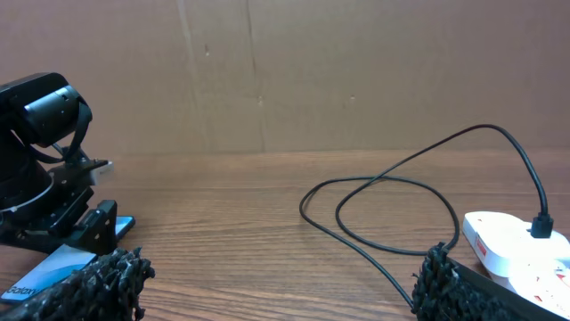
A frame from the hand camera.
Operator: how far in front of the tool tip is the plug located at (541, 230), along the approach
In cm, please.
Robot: 13.8 cm
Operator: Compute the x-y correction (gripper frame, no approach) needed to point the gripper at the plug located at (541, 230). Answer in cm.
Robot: 23.2 cm right; 9.4 cm down
